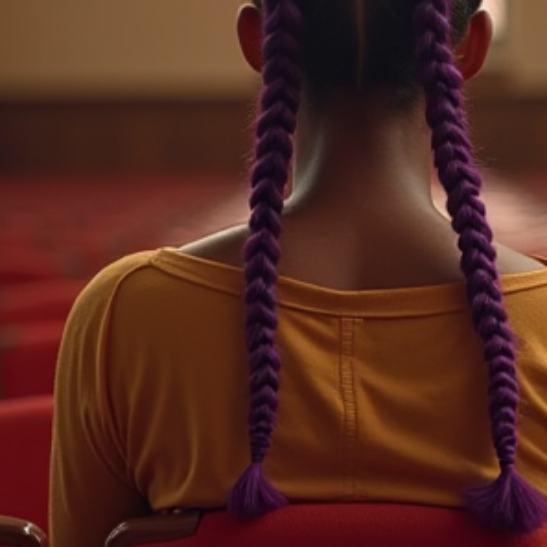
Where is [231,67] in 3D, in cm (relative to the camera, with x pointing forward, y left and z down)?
(1623, 41, -197)

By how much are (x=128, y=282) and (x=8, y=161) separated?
49.8ft

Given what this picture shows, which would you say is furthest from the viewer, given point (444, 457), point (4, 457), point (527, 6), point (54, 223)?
point (527, 6)

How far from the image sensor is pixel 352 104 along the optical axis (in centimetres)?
158

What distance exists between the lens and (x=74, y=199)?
10854mm

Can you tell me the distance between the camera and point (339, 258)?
5.10 feet

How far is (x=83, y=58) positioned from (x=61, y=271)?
1066 cm

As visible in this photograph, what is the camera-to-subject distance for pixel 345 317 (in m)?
1.52

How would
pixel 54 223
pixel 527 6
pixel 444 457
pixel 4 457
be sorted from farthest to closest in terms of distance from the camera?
pixel 527 6, pixel 54 223, pixel 4 457, pixel 444 457

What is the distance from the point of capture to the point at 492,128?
53.2 ft

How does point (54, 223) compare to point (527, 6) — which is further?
point (527, 6)

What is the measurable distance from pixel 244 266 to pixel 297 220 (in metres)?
0.07

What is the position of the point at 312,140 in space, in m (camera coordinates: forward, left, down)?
(1.60, -0.04, -0.12)

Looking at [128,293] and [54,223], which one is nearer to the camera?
[128,293]

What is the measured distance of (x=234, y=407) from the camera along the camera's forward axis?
1.53 meters

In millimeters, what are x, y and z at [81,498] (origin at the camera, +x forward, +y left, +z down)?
(1609, 177, 207)

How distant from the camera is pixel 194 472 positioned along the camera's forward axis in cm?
152

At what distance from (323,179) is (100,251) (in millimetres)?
5003

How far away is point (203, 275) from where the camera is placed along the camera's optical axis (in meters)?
1.55

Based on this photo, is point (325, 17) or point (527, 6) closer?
point (325, 17)

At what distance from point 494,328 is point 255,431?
0.23 m

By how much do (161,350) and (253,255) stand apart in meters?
0.12

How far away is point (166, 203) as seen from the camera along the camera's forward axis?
9.75m
